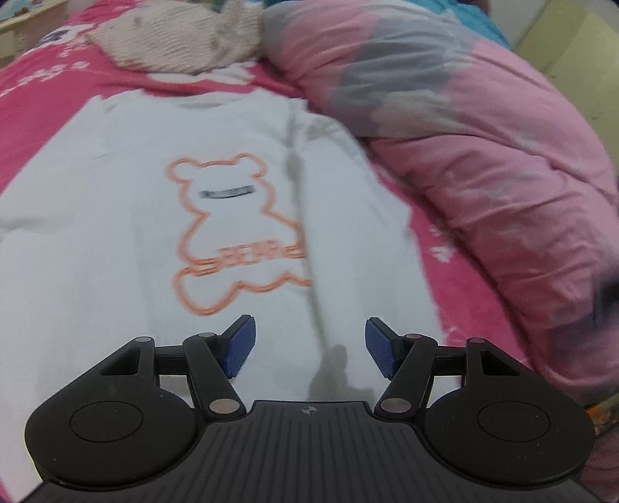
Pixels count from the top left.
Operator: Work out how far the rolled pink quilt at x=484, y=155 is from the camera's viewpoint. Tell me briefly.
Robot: Approximately 29.4 cm.
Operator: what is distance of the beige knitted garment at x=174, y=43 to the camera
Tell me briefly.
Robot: 38.2 cm.
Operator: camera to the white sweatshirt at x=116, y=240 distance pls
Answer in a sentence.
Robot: It's 17.8 cm away.
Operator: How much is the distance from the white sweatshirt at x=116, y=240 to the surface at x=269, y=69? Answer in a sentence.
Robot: I get 45.8 cm.
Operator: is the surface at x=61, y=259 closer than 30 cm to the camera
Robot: Yes
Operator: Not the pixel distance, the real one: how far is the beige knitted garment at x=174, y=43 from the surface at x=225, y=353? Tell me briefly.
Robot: roughly 55.3 cm
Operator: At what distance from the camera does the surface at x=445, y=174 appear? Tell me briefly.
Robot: Maybe 33.8 cm.
